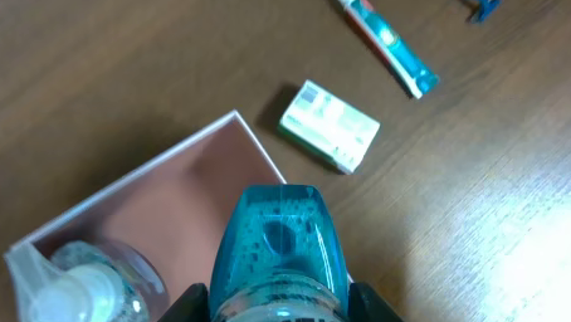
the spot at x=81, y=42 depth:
416 millimetres
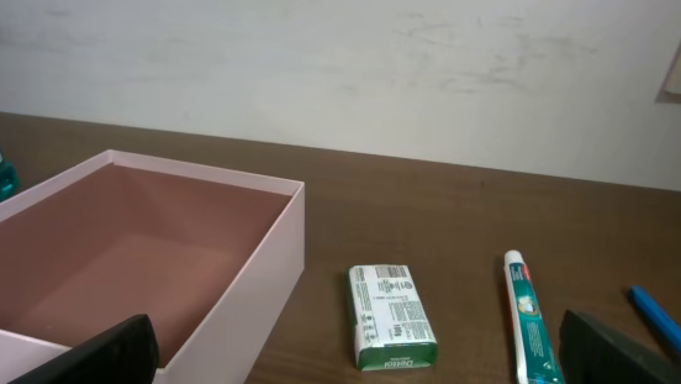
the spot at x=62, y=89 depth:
674 millimetres
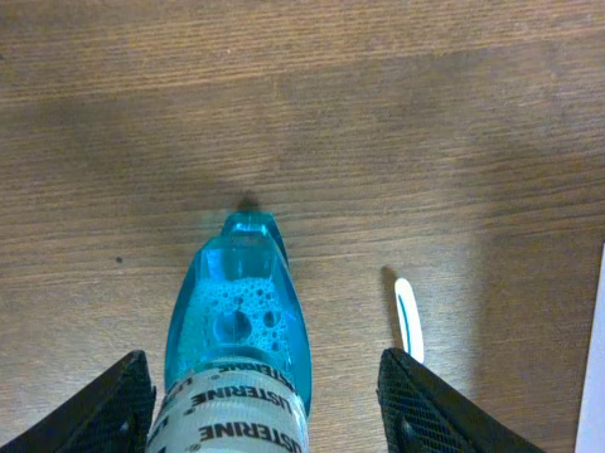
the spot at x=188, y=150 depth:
223 millimetres
